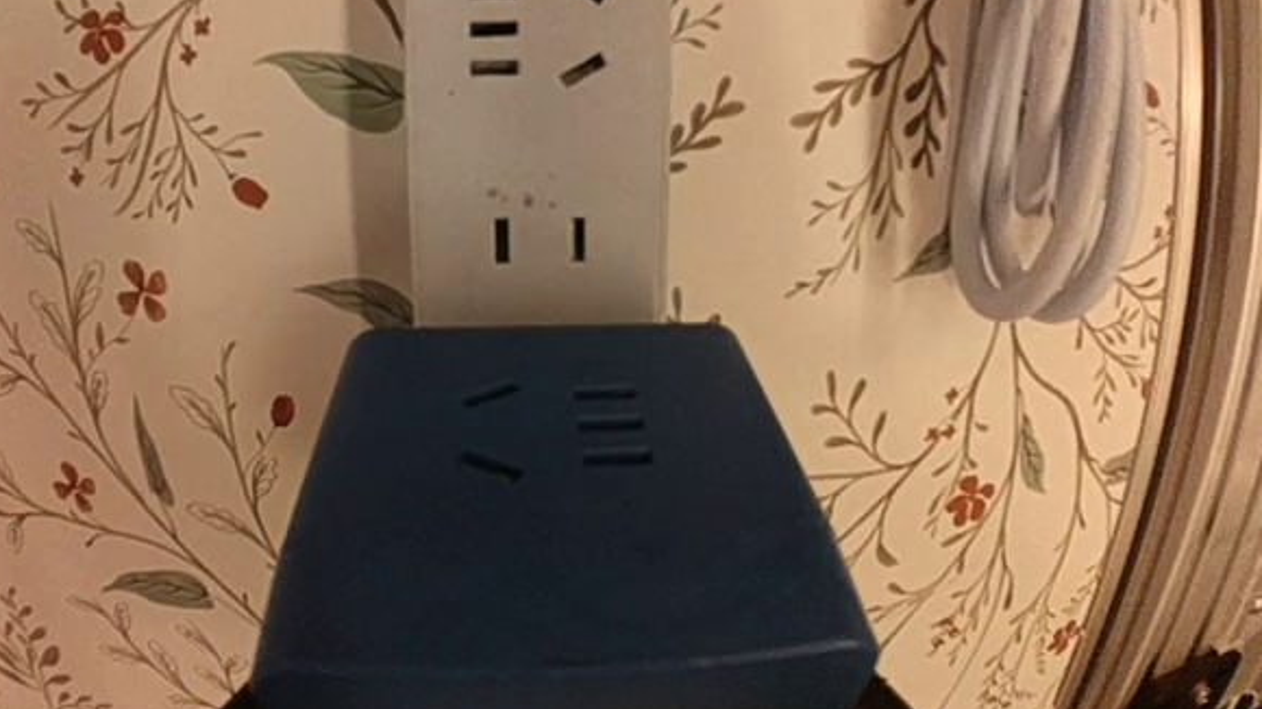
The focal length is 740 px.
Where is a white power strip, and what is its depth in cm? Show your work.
Pixel: (538, 48)
Endpoints: (405, 45), (669, 45)
Span in pixels = 669 - 405 = 264 px
Actual span ≈ 4.3 cm
Depth = focal length · actual span / span in pixels = 740 · 4.3 / 264 = 12.1 cm
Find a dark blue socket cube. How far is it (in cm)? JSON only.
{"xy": [566, 573], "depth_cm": 6.6}
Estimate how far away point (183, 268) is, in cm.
14.8
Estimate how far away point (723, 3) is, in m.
0.14
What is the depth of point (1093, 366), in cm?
16.9
